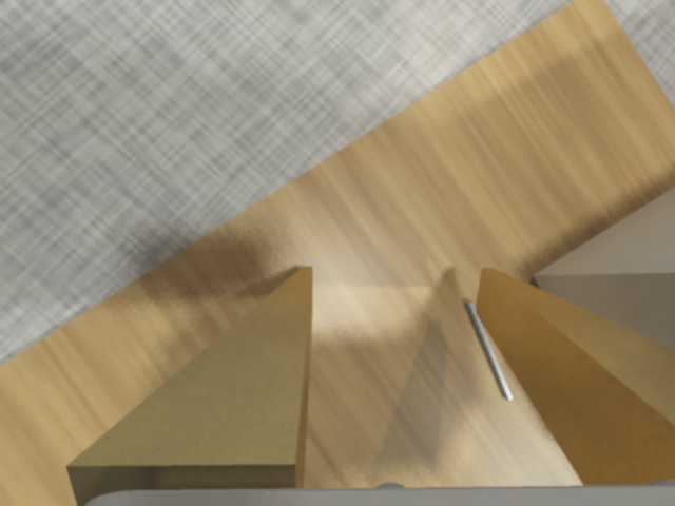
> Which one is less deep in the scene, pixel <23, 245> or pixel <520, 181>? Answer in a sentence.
That would be pixel <23, 245>.
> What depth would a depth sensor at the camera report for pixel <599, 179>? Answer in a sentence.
Pixel <599, 179> sits about 6.7 in away.
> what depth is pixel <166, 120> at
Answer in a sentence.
I'd say 5.9 in.
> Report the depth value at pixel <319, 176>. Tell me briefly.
Depth: 6.0 in.
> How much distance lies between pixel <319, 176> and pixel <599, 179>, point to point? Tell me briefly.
4.7 in or so.
